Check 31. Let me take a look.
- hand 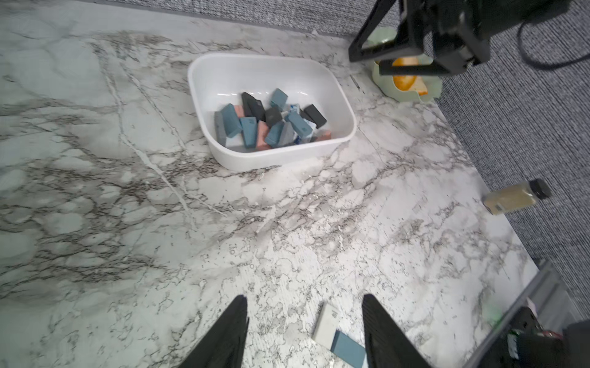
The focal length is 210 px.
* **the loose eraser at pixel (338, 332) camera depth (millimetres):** 267
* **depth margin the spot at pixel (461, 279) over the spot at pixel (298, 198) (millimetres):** 67
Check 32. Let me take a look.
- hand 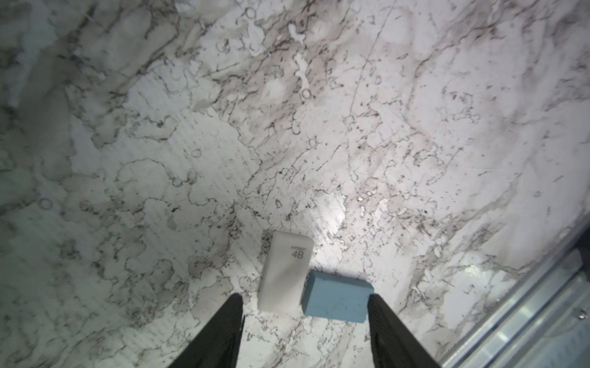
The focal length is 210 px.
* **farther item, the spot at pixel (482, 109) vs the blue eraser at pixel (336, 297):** spot at pixel (482, 109)
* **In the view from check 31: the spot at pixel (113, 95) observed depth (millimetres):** 279
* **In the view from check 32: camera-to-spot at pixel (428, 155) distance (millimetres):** 144
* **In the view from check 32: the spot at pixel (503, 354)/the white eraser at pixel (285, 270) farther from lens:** spot at pixel (503, 354)
